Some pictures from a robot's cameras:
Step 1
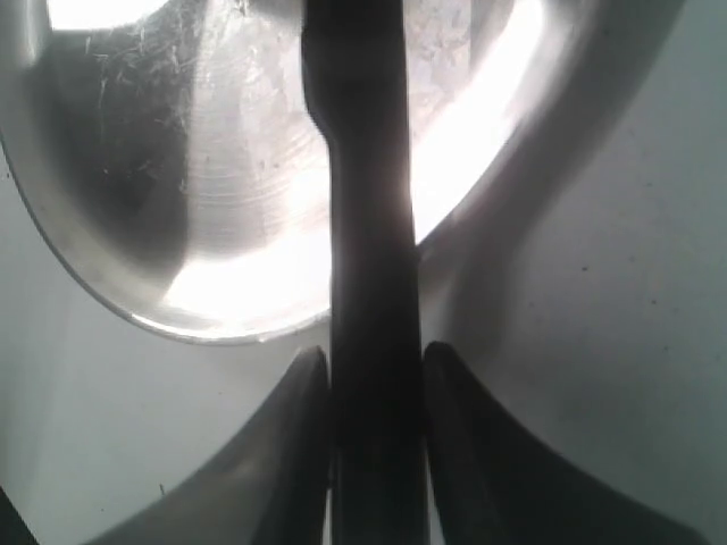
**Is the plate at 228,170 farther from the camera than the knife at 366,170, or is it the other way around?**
the plate

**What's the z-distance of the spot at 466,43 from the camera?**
0.134 m

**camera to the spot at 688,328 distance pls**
0.112 m

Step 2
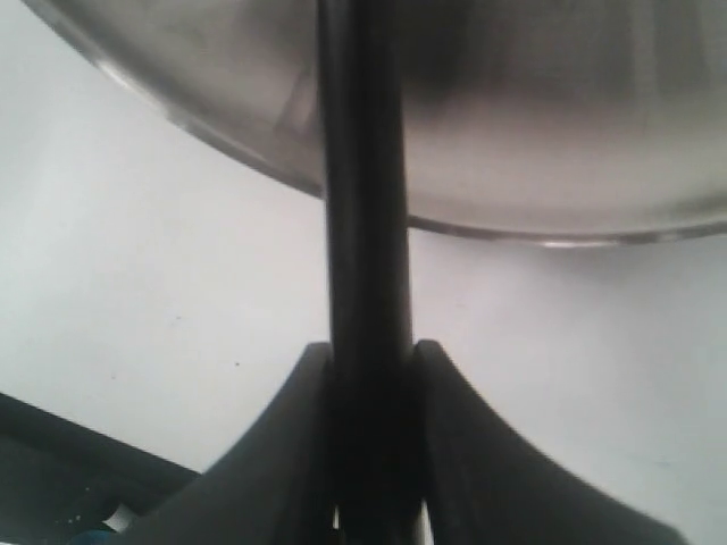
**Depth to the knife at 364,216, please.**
0.099 m

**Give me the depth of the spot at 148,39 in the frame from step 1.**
0.205 m

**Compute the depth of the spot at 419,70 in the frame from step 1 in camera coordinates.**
0.142 m

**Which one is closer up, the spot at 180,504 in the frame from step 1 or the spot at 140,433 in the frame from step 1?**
the spot at 180,504 in the frame from step 1

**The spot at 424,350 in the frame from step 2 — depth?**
0.108 m

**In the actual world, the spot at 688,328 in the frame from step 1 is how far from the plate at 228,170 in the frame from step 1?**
0.137 m

